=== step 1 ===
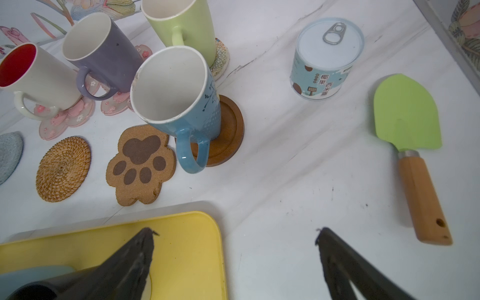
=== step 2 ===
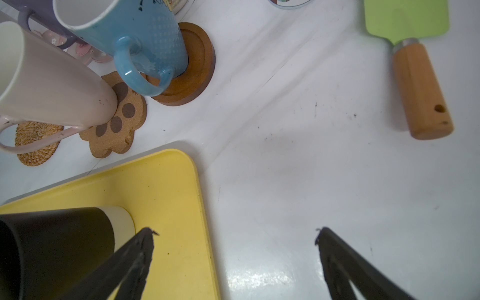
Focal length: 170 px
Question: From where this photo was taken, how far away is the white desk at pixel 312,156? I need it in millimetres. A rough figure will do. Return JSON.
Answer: {"estimate_mm": 174}

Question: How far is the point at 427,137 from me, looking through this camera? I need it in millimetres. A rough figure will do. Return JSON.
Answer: {"estimate_mm": 132}

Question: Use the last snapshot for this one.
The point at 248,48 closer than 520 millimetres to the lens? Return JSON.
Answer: {"estimate": true}

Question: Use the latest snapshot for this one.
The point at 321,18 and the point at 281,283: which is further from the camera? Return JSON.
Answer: {"estimate": "point at 321,18"}

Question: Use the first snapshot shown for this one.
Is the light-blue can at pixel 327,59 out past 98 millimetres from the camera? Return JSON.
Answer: {"estimate": true}

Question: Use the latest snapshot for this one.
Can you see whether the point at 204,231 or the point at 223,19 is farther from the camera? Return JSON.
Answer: {"estimate": "point at 223,19"}

